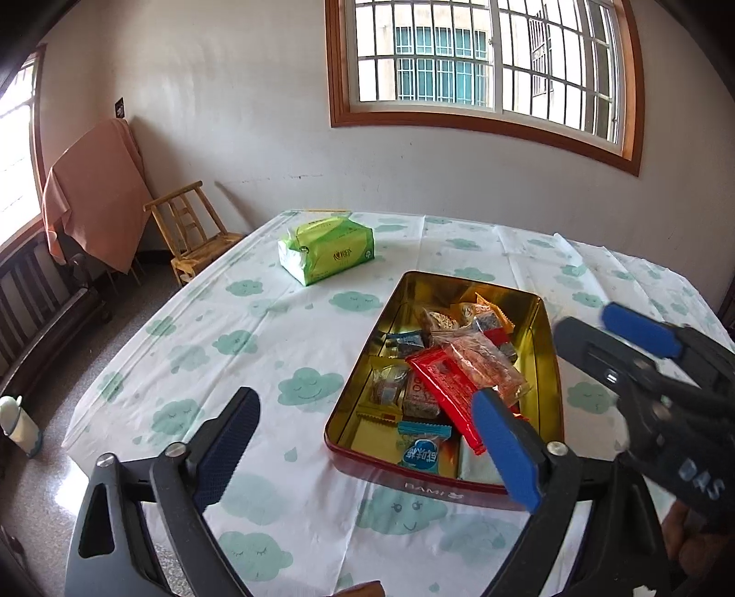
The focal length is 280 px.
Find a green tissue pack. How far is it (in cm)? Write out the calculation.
Location: (325, 247)
Opposite edges: (315, 220), (337, 273)
Span in pixels = √((337 − 315)² + (273 − 220)²) = 57 px
Actual span ≈ 9.0 cm
Distance = focal length × actual span / span in pixels = 280 × 9.0 / 57 = 44.2 cm
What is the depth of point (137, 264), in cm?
172.6
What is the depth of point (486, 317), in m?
0.273
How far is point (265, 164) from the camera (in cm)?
129.6
